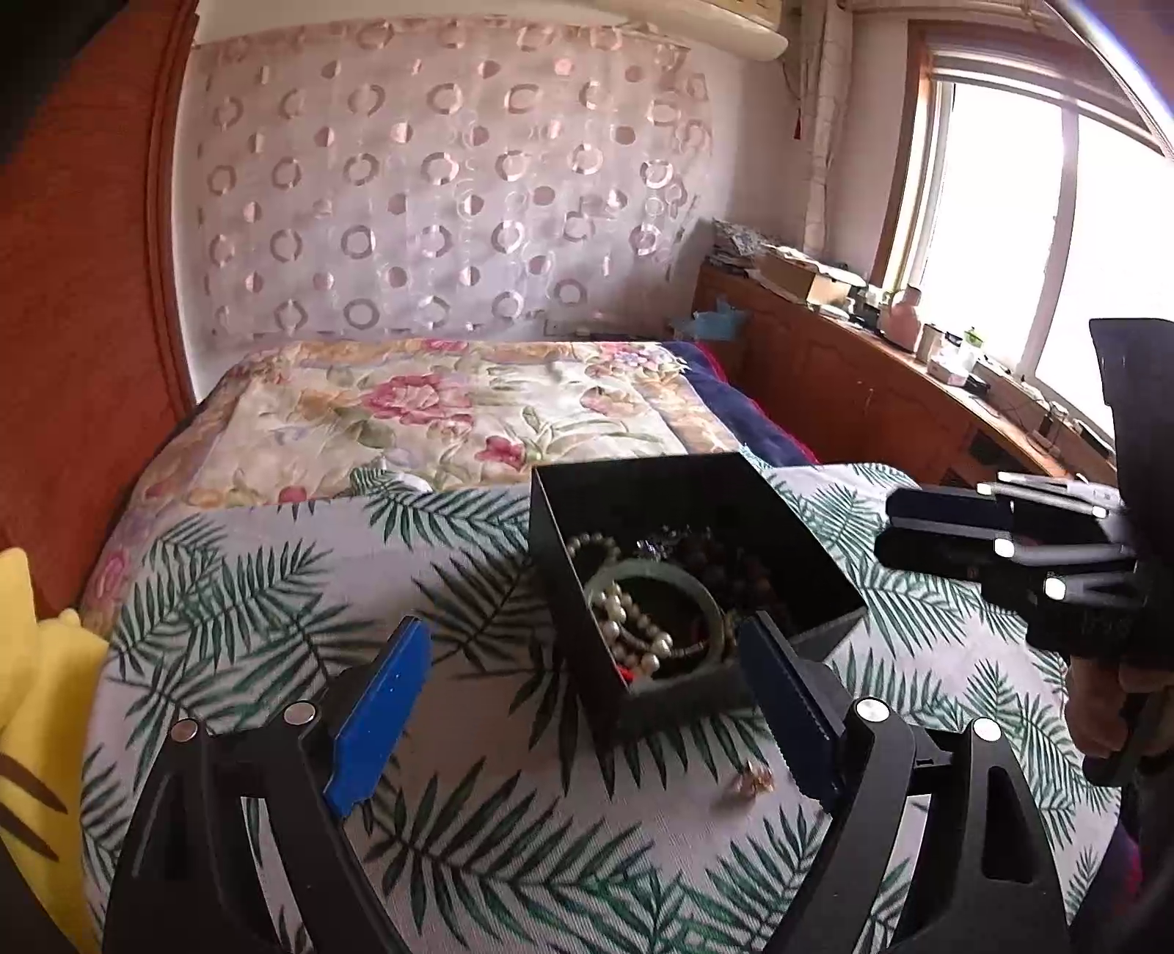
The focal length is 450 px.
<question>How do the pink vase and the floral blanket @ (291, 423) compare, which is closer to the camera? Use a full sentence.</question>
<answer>In the comparison between the pink vase and the floral blanket @ (291, 423), the closer to the camera is the floral blanket.</answer>
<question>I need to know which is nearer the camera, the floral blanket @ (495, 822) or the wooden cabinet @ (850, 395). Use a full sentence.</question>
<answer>Comparing the floral blanket @ (495, 822) and the wooden cabinet @ (850, 395), the smaller distance from the camera belongs to the floral blanket.</answer>
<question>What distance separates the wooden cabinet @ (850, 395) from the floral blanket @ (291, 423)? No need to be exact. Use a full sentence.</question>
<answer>The vector from the wooden cabinet @ (850, 395) to the floral blanket @ (291, 423) has a length of 161 centimetres.</answer>
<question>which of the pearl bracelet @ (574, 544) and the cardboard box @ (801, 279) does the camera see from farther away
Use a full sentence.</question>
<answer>Between the pearl bracelet @ (574, 544) and the cardboard box @ (801, 279), the object deeper in the scene is the cardboard box.</answer>
